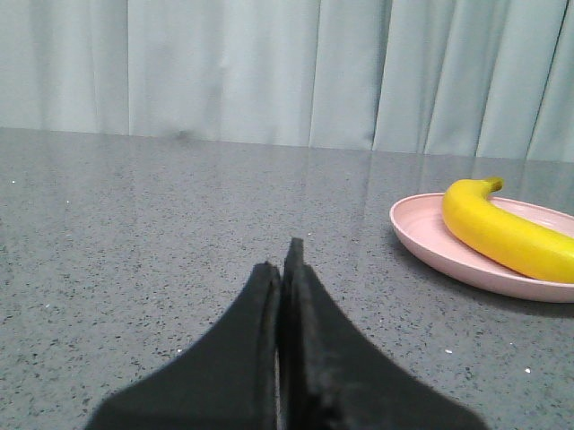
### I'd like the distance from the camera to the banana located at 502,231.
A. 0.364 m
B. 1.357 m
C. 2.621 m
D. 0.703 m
A.

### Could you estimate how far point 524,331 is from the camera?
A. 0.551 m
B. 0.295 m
B.

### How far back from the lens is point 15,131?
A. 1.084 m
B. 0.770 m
B.

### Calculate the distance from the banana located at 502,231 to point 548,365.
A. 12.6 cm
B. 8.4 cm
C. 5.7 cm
A.

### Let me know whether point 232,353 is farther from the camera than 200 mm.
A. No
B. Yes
A.

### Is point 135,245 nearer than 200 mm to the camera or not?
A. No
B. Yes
A.

